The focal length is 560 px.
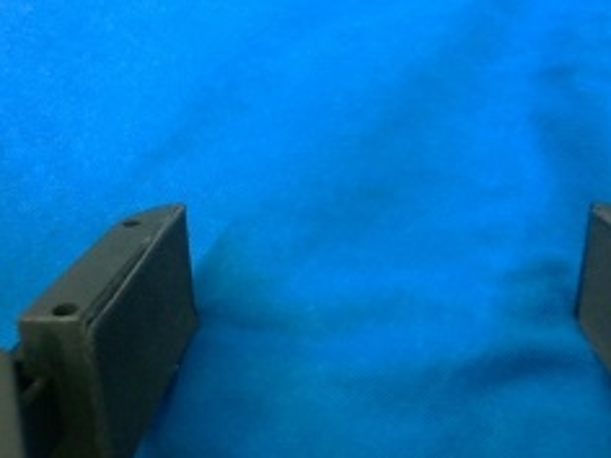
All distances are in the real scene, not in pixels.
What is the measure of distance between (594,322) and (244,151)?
0.265ft

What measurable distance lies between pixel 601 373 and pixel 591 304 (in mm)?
15

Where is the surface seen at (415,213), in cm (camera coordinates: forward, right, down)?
(12.2, 2.4, -0.3)

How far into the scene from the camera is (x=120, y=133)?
0.441ft

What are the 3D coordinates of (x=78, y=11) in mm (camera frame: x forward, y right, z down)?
(154, -62, -59)

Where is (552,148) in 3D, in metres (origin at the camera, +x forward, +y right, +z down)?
(0.127, 0.058, -0.019)

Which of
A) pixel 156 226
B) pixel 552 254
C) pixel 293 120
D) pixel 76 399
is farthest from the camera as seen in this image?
pixel 293 120

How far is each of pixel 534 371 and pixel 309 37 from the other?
3.90 inches

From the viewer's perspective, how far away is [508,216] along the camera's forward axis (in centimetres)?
11.9

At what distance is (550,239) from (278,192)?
2.31 inches

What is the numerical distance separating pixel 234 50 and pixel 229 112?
0.068ft

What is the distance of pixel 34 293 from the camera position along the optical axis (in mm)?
114

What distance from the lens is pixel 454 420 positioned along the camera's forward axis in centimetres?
9.9

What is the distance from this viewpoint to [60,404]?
0.070m

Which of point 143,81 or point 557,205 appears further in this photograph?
point 143,81

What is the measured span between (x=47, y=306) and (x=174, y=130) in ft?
0.237

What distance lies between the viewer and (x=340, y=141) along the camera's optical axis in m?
0.129

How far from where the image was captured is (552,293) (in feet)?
0.356

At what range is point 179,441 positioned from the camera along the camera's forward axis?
100 millimetres

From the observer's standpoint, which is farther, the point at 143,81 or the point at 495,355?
the point at 143,81

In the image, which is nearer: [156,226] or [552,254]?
[156,226]

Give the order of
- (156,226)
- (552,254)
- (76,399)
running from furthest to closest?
(552,254) > (156,226) > (76,399)

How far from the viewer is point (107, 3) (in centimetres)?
15.5
